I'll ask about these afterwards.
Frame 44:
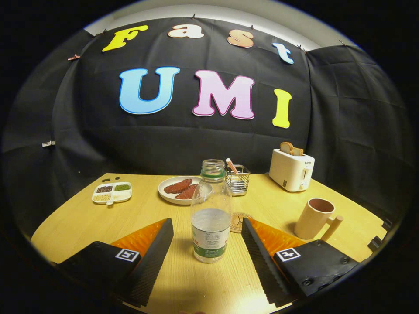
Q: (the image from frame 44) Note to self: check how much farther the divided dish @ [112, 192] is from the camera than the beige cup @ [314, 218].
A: 183 mm.
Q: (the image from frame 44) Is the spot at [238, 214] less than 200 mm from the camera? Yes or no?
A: No.
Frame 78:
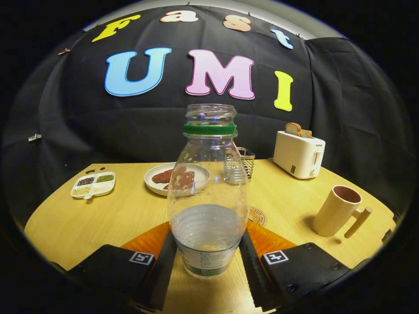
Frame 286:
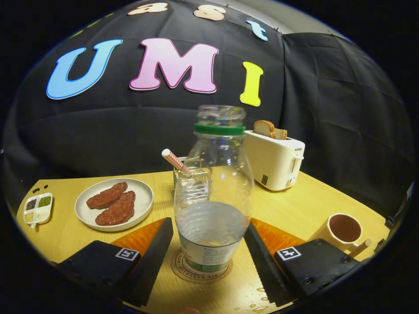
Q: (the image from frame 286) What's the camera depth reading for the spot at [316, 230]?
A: 211 mm.
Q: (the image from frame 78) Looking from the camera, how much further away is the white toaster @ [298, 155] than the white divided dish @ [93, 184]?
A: 129 mm.
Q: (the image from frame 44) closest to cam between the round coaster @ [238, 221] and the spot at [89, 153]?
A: The round coaster @ [238, 221].
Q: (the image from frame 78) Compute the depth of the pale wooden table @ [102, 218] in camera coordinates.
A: 228 mm.
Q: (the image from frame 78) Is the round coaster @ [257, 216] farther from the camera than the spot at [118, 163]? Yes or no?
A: No.
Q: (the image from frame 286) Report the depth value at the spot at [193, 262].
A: 110 mm.
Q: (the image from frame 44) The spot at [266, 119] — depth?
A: 828 mm.
